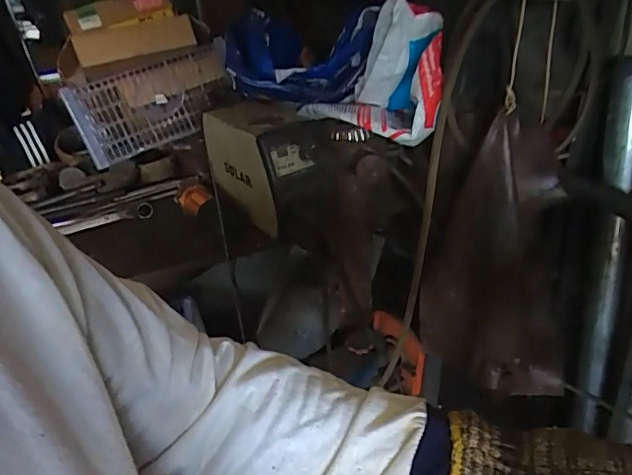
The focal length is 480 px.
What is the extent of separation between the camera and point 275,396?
330mm

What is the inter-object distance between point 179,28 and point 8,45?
0.73m

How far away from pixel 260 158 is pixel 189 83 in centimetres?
43.8

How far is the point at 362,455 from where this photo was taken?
1.036 ft

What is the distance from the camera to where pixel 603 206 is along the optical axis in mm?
1044

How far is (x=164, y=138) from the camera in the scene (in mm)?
1218

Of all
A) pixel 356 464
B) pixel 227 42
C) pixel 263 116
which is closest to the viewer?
pixel 356 464

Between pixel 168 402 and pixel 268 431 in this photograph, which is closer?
pixel 168 402

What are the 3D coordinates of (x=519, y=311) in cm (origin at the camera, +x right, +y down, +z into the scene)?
(43.1, 15.7, 101.5)

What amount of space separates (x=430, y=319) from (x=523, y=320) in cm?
20.3

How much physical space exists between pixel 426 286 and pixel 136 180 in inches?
31.74

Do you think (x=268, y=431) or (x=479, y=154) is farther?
(x=479, y=154)

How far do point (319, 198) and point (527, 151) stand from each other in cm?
38.1

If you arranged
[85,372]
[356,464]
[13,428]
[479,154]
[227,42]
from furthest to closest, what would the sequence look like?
[227,42]
[479,154]
[356,464]
[85,372]
[13,428]

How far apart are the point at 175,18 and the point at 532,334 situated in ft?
3.71

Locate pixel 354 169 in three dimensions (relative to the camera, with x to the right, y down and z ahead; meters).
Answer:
(0.083, -0.148, 1.043)

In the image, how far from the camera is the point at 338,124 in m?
1.03

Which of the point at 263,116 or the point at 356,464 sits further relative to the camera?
the point at 263,116

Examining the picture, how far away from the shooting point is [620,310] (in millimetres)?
1121

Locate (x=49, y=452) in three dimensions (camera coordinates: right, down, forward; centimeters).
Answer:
(-10.0, 8.1, 18.2)

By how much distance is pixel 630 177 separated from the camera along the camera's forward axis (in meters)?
1.09

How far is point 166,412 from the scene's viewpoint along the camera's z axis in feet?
0.95

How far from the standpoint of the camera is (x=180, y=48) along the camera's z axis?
1190 mm
